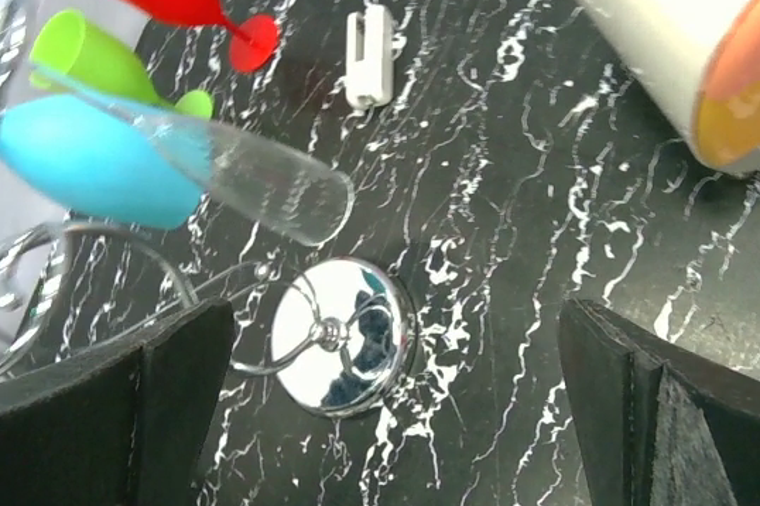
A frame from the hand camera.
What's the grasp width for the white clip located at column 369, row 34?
4.5 centimeters.
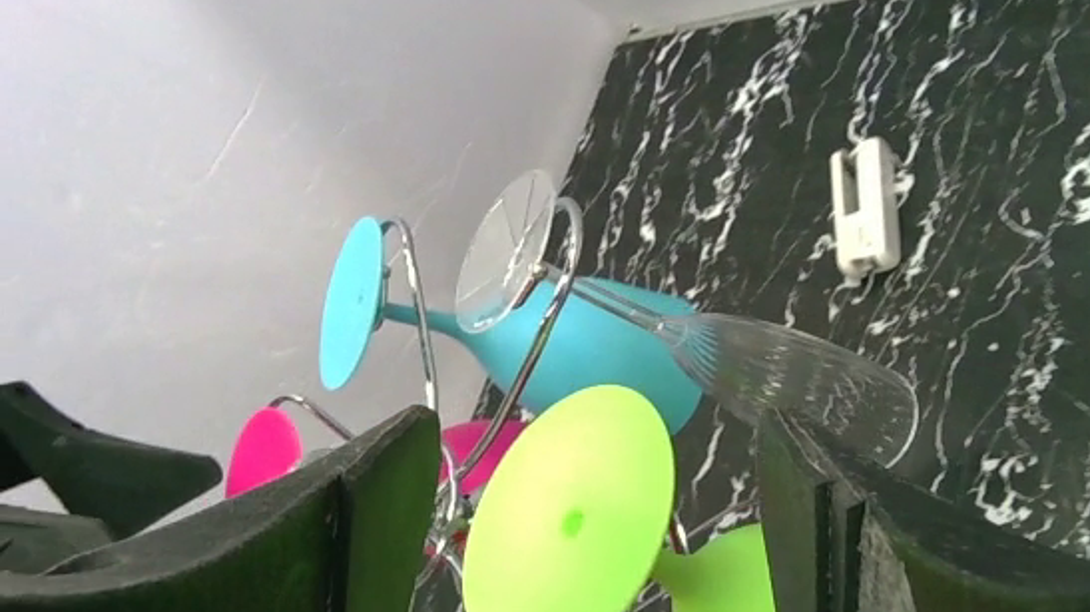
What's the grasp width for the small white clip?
4.4 centimeters.
